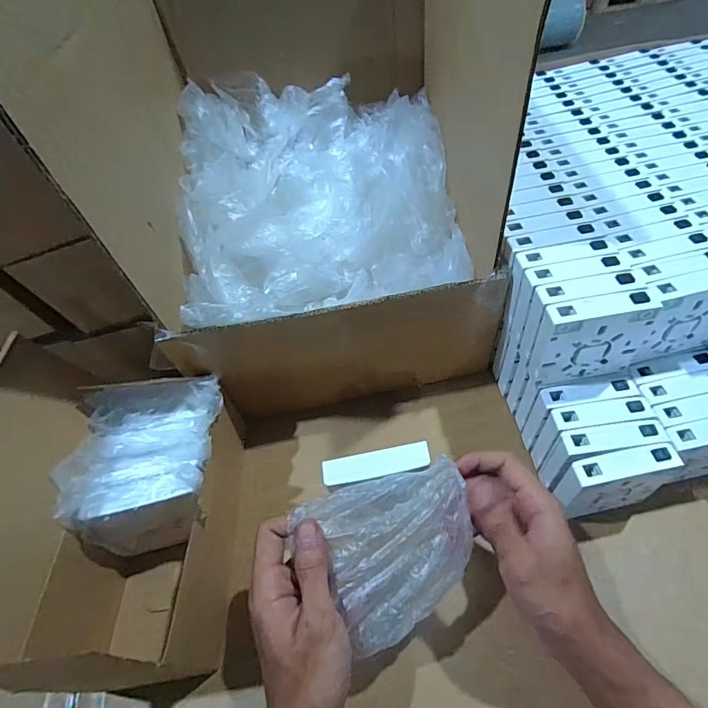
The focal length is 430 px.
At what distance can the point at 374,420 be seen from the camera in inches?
18.59

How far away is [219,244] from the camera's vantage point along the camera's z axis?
1.338 feet

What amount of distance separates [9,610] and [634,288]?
0.479m

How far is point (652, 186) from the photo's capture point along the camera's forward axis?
0.386m

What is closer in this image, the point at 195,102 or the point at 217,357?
the point at 217,357

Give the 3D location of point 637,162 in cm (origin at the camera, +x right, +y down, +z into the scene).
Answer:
(29.9, -20.1, 41.3)

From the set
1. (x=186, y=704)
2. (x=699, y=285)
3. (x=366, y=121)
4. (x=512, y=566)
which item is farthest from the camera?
(x=366, y=121)

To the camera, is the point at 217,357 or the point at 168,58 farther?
the point at 168,58

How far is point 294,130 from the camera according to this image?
47.6 cm

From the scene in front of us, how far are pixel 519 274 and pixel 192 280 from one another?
0.287 m

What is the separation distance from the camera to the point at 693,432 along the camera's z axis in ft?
1.087

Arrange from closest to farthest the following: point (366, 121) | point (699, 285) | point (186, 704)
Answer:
1. point (699, 285)
2. point (186, 704)
3. point (366, 121)

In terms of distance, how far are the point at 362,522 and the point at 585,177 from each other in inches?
15.32

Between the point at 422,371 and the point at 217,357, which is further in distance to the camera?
the point at 422,371

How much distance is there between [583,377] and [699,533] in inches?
6.75

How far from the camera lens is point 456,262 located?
1.444 ft

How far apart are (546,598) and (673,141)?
47.9 cm

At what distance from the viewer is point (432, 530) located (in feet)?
1.002

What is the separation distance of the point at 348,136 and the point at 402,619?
488 millimetres

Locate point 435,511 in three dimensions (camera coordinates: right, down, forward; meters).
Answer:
(0.060, 0.110, 0.308)

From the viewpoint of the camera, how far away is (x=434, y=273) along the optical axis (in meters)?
0.446

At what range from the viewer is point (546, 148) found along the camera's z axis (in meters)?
0.445

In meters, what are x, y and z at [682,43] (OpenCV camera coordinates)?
(0.472, -0.445, 0.548)
